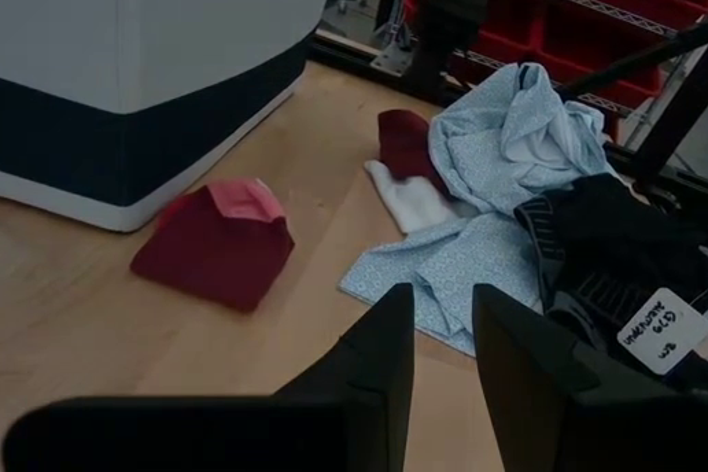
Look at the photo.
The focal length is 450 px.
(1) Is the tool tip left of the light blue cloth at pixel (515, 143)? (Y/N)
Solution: Y
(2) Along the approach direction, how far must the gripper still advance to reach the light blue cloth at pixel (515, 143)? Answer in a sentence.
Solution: Along where the gripper points, the separation between its tips and the light blue cloth at pixel (515, 143) is 34.8 cm.
